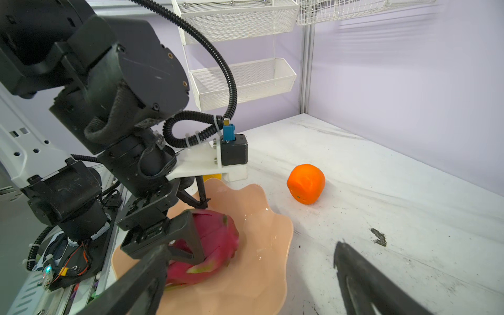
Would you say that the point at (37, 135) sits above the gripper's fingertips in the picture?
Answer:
Yes.
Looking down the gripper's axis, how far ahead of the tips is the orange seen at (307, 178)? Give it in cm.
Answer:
22.5 cm.
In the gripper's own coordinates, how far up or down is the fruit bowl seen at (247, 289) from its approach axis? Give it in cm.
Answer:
Down: 17.7 cm.
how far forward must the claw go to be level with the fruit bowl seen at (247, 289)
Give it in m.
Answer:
0.075 m.
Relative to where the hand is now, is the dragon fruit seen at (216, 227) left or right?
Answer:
Left.
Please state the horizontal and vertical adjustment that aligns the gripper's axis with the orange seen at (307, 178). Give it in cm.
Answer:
Right: 11.8 cm, then down: 11.3 cm.
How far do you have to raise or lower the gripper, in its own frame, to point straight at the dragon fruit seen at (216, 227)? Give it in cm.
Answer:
Down: 10.9 cm.
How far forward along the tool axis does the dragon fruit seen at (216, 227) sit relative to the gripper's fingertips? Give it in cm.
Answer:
11.2 cm.
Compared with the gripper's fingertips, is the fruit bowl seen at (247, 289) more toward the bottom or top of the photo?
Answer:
Bottom.
